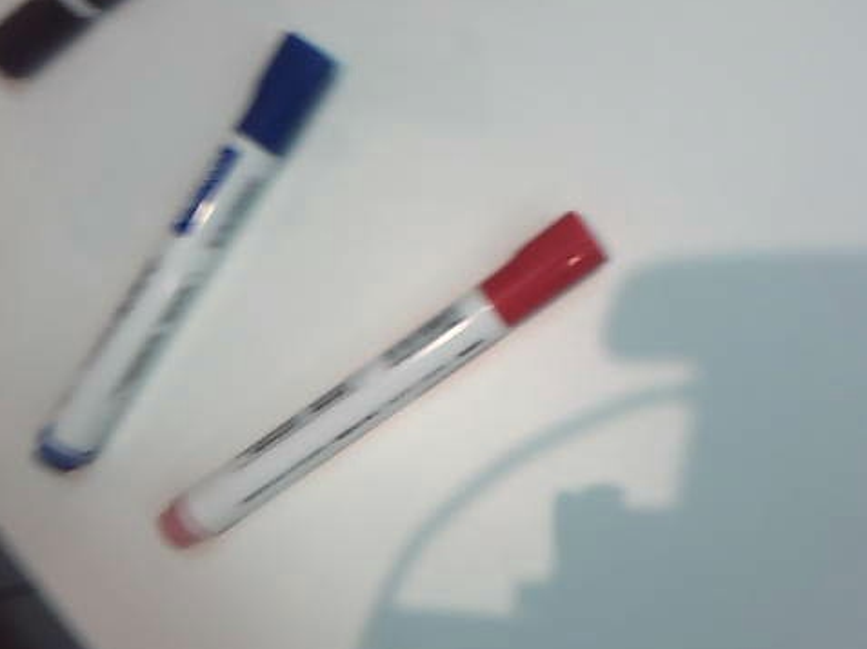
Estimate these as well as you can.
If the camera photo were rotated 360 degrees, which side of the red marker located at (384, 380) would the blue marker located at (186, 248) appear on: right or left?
Left
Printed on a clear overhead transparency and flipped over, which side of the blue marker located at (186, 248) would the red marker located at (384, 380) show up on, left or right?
Left
